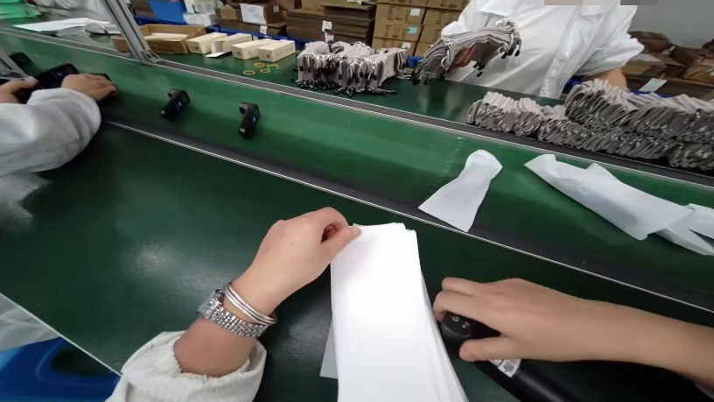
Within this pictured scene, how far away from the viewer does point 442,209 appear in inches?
16.59

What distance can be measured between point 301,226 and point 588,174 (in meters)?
0.499

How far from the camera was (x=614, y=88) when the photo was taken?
0.536m

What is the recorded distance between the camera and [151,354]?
0.688 feet

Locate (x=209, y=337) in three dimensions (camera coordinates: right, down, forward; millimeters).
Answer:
(-112, 137, 205)

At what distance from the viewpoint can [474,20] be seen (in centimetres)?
80.4

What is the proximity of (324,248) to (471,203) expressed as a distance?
0.269 meters

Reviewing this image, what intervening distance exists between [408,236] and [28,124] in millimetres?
583

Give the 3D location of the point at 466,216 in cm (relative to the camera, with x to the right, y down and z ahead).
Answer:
(16.0, 3.1, 42.3)

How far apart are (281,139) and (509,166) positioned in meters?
0.465

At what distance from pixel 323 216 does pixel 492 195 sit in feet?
1.183

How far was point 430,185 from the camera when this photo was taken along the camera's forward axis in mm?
490

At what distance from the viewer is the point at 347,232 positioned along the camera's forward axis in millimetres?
295

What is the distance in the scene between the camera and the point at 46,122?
39.2 cm

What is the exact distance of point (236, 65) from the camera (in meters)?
0.959

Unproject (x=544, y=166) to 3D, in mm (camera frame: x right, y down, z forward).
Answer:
(337, -84, 523)

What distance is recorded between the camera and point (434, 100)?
92.2 centimetres
